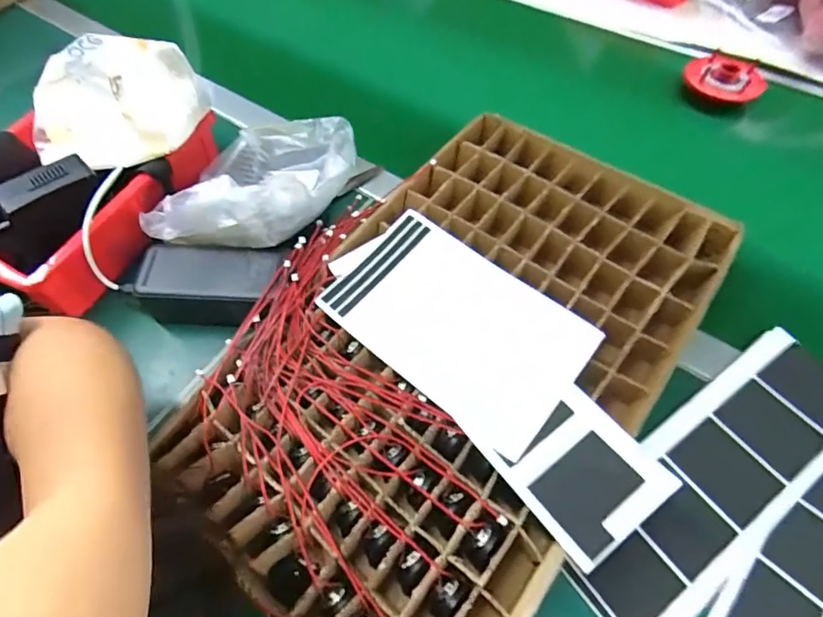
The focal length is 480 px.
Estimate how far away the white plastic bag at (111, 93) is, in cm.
43.8
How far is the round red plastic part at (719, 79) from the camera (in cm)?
58.7
